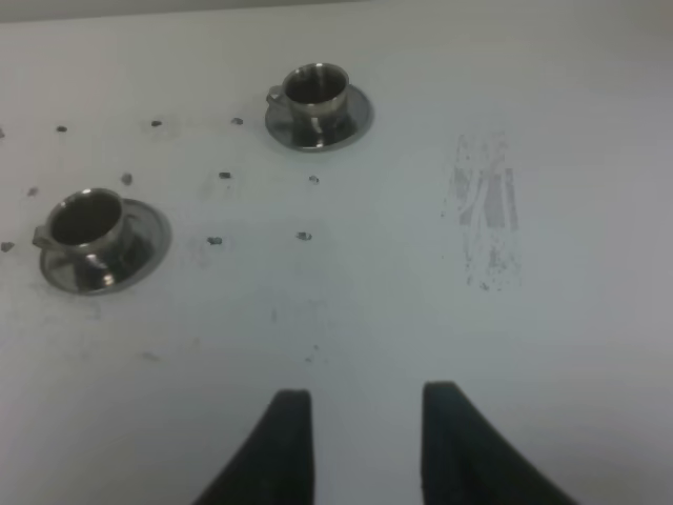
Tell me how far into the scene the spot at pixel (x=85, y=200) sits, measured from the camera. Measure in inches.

19.0 inches

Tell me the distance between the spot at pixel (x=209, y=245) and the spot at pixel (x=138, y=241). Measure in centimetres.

5.4 centimetres

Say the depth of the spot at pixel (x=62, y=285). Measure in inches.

18.6 inches

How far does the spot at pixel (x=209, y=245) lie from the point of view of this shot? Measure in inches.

19.4 inches

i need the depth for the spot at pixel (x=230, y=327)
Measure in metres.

0.441 metres

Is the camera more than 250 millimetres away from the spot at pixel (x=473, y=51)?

Yes

